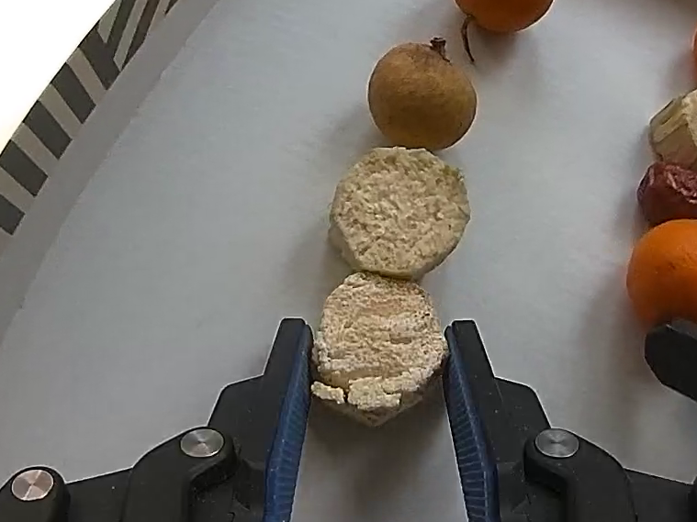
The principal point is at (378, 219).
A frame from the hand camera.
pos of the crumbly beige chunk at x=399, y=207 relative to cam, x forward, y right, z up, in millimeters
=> [123, 5, -1]
